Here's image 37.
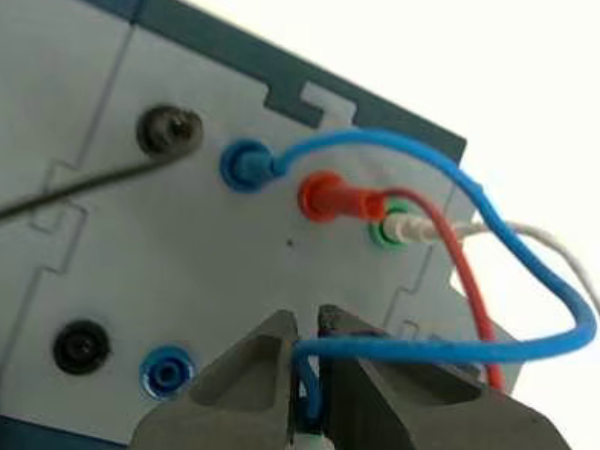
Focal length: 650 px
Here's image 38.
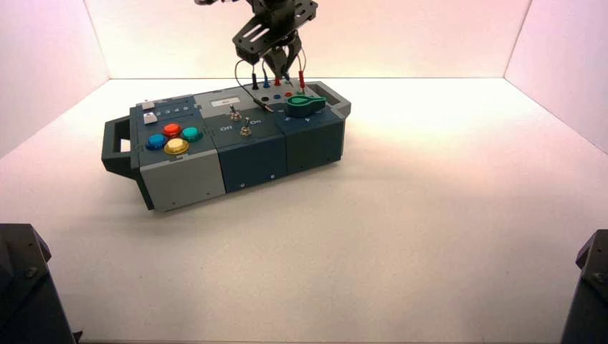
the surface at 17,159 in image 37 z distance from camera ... 15.0cm
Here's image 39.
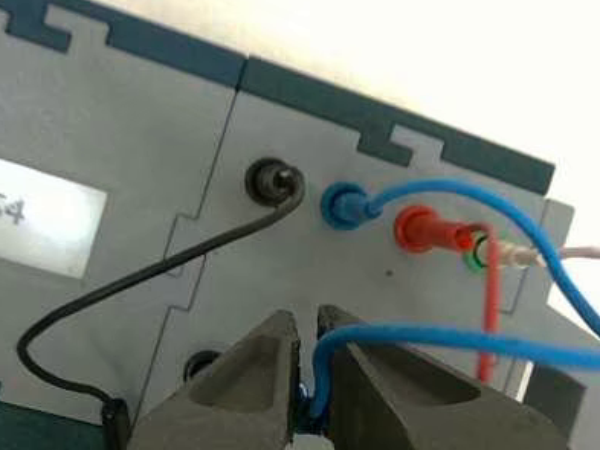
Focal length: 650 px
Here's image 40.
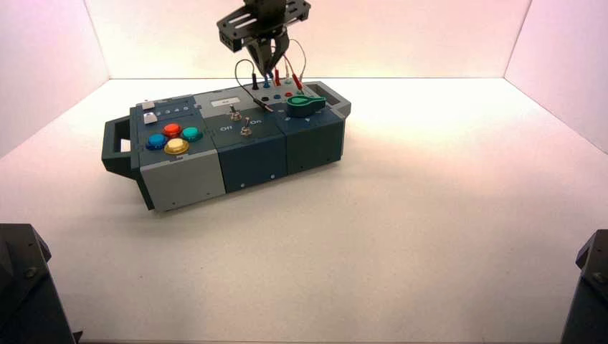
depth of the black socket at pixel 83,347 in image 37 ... 15.9cm
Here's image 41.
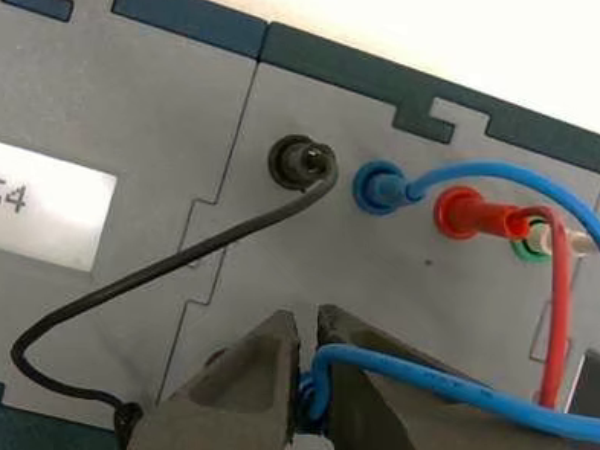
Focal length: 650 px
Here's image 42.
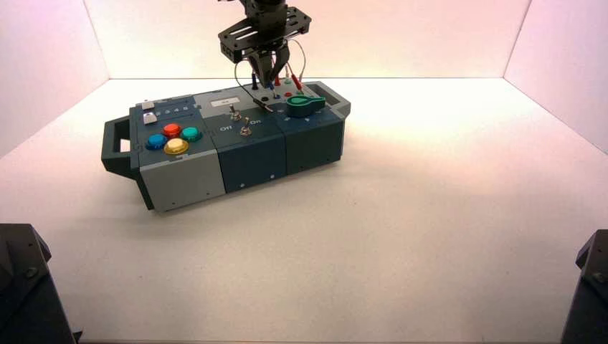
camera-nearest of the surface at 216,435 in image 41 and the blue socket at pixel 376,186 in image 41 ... The surface at 216,435 in image 41
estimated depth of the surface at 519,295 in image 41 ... 18.0cm
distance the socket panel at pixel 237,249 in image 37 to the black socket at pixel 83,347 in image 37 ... 4.6cm
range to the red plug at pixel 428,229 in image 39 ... 18.6cm
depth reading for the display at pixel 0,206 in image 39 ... 16.9cm
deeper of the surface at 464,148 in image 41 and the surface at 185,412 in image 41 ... The surface at 464,148 in image 41
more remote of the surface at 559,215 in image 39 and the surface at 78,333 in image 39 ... The surface at 559,215 in image 39
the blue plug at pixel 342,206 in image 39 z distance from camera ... 18.4cm
